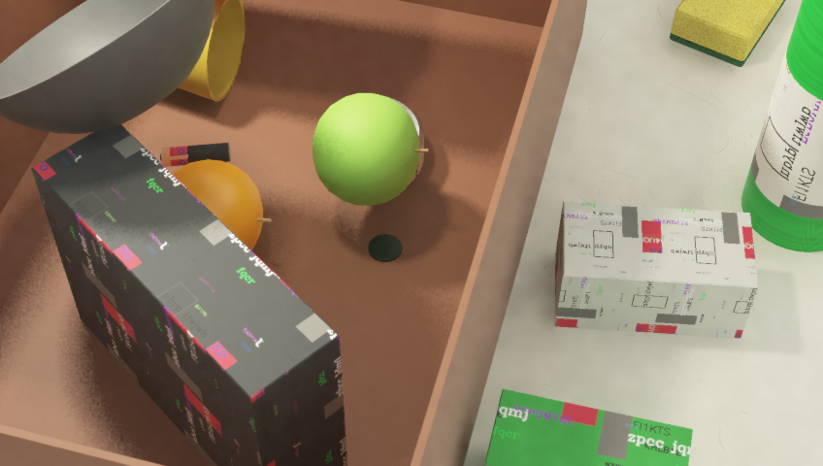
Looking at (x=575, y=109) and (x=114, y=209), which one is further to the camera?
(x=575, y=109)

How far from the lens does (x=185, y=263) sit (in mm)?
786

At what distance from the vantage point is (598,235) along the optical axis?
0.939 meters

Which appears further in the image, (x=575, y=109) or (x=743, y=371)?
(x=575, y=109)

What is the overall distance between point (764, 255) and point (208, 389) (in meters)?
0.452

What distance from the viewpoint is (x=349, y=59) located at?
113.4cm

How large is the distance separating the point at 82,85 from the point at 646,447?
1.328ft

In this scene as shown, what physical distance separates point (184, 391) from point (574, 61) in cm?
47.2

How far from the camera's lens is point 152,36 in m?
0.786

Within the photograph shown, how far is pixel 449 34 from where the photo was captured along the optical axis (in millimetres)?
1154

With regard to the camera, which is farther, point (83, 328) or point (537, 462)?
point (83, 328)

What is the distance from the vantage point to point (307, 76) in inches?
44.13

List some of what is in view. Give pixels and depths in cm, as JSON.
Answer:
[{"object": "box", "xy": [654, 270], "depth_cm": 92.0}, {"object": "coin", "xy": [384, 248], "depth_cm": 100.4}]

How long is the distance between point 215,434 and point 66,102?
0.224 m

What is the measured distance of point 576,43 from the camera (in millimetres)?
1114

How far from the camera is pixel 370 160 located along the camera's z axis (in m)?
0.933

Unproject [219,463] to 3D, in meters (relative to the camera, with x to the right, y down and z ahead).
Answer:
(-0.125, 0.150, 0.868)

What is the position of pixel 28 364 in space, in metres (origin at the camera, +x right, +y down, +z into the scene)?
(-0.271, 0.093, 0.940)
